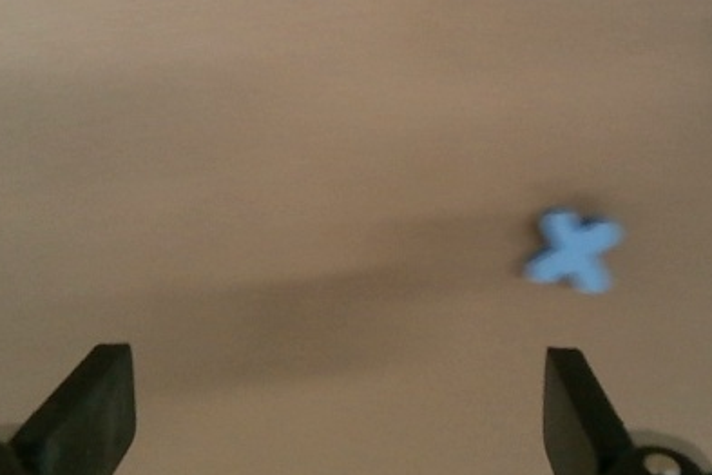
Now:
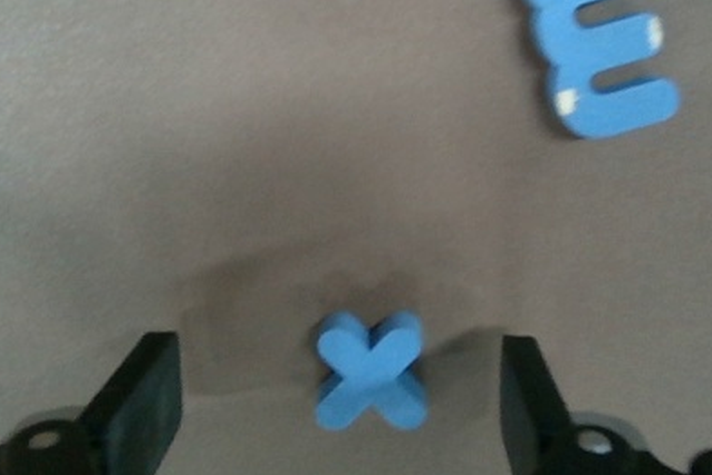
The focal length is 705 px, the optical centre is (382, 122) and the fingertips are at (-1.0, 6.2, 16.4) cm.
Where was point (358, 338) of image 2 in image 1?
[573, 225]
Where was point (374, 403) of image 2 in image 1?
[577, 269]
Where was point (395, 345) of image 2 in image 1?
[605, 232]
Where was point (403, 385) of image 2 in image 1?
[603, 260]
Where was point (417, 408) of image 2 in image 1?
[611, 279]
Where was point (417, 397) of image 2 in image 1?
[612, 271]
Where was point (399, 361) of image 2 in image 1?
[604, 244]
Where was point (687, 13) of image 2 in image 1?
out of view
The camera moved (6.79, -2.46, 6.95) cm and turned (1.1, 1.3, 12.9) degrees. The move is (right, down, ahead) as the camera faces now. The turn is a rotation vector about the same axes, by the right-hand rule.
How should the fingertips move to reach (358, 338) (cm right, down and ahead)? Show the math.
Same point in image 1: (573, 225)
Lens distortion: small
With the camera's turn undone = (573, 225) rotated by (-1.1, -1.3, -12.9) degrees = (576, 195)
Disparity in x = 576 - 358 = 218 px
Pixels from centre = 576 - 382 = 194 px
Depth = (focal length * move right - pixels from centre * move ahead) / disparity = (705 * 6.79 - 194 * 6.95) / 218 = (4786.95 - 1348.3) / 218 = 3438.65 / 218 = 15.8 cm
Right of the camera = (x - centre x) * depth / focal length = (358 - 382) * 15.8 / 705 = -0.5 cm
Down from the camera = (y - centre y) * depth / focal length = (338 - 122) * 15.8 / 705 = 4.8 cm
From the fingertips = (right, down, depth) - fingertips = (-0.5, 4.8, 15.8) - (-1.0, 6.2, 16.4) = (0.5, -1.4, -0.6) cm
Would closing now pinch that exact spot? maybe
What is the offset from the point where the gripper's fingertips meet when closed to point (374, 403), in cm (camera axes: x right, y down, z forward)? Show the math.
Same point in image 1: (577, 269)
Lens distortion: small
With the camera's turn undone = (577, 269) rotated by (-1.1, -1.3, -12.9) degrees = (590, 237)
Disparity in x = 590 - 374 = 216 px
Pixels from centre = 590 - 382 = 208 px
Depth = (focal length * move right - pixels from centre * move ahead) / disparity = (705 * 6.79 - 208 * 6.95) / 216 = (4786.95 - 1445.6) / 216 = 3341.35 / 216 = 15.5 cm
Right of the camera = (x - centre x) * depth / focal length = (374 - 382) * 15.5 / 705 = -0.2 cm
Down from the camera = (y - centre y) * depth / focal length = (403 - 122) * 15.5 / 705 = 6.2 cm
From the fingertips = (right, down, depth) - fingertips = (-0.2, 6.2, 15.5) - (-1.0, 6.2, 16.4) = (0.8, 0.0, -0.9) cm
Would closing now pinch that exact spot? yes
